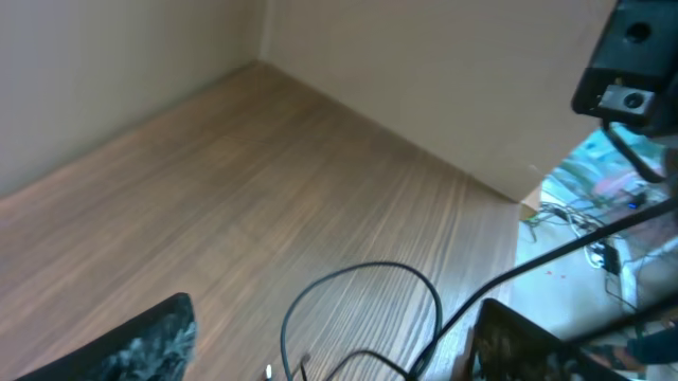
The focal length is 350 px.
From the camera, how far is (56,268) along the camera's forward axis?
0.466 metres

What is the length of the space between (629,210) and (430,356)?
238.4 cm

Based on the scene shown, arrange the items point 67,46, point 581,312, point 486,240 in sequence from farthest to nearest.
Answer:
point 581,312 → point 486,240 → point 67,46

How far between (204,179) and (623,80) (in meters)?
0.613

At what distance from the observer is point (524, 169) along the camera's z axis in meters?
0.799

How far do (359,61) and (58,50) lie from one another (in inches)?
22.88

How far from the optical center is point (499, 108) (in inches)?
29.40

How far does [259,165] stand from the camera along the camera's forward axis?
691 millimetres

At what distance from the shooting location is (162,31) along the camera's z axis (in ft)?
2.062

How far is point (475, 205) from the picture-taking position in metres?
0.801

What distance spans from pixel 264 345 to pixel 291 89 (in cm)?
63.9

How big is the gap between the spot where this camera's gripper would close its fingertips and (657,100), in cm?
15.4

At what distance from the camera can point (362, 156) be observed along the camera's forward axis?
2.627 feet

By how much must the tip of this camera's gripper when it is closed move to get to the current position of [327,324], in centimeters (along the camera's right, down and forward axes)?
(-1.7, 17.0, 42.8)

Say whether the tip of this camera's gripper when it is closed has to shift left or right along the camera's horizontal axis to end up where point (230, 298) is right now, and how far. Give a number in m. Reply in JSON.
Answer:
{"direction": "left", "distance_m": 0.160}

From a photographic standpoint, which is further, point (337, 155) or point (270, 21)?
point (270, 21)

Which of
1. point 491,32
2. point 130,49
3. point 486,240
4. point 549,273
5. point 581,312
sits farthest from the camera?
point 549,273

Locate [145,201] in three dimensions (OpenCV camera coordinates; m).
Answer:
(-0.323, 0.017, 0.569)

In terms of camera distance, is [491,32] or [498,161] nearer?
[491,32]

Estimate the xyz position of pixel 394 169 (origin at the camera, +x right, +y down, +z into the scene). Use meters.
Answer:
(0.128, -0.050, 0.802)

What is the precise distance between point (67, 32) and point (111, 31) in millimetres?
69

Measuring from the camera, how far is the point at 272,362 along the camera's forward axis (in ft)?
1.533

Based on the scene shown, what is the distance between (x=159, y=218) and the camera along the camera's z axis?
55.7 cm

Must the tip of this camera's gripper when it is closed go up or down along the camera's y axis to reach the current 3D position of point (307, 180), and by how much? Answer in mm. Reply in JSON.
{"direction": "up", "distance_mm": 56}

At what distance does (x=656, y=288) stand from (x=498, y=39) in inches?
85.64

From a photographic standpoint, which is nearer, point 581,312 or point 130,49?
point 130,49

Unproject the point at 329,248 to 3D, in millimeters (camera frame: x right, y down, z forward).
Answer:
(-17, 101, 613)
